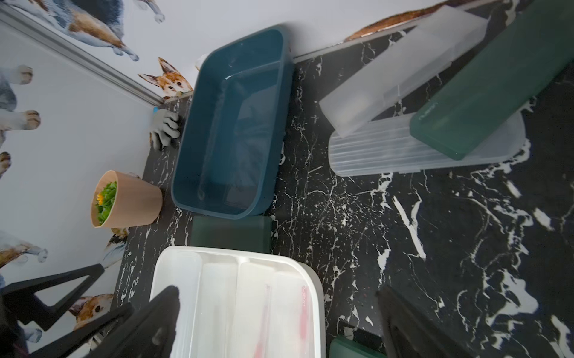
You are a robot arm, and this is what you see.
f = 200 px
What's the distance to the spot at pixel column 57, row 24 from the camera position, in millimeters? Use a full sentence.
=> Along the camera's viewing axis, the spot at pixel column 57, row 24 is 478 mm out.
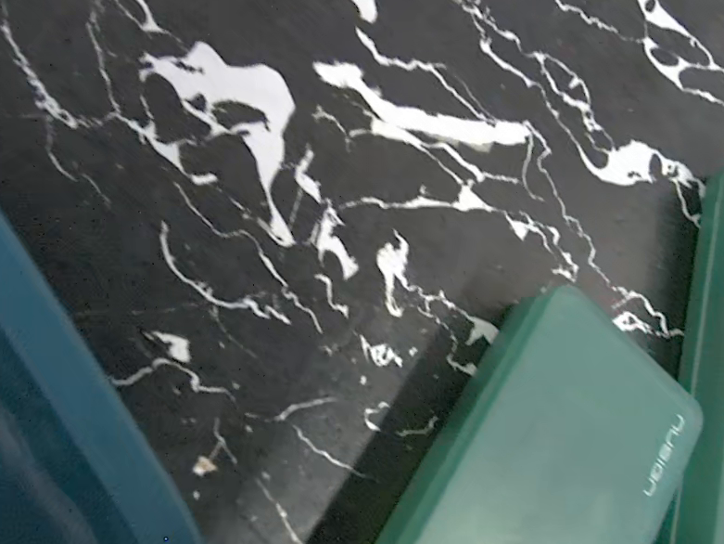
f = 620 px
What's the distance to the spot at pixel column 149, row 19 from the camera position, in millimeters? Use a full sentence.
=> Along the camera's viewing axis, the spot at pixel column 149, row 19 is 183 mm out.
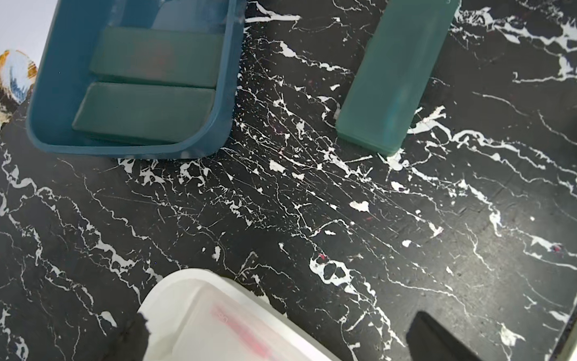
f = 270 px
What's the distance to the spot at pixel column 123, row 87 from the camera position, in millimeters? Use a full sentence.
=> Along the camera's viewing axis, the spot at pixel column 123, row 87 is 330 mm out.
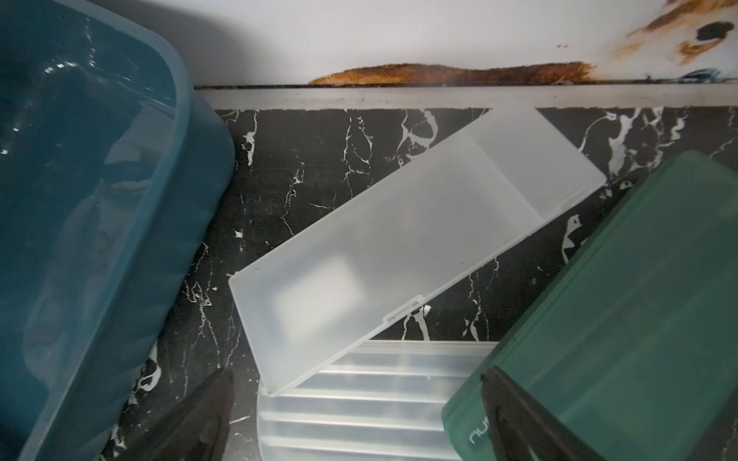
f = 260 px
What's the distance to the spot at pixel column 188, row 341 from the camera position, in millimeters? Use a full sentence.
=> Along the camera's viewing axis, the spot at pixel column 188, row 341 is 198 mm out.
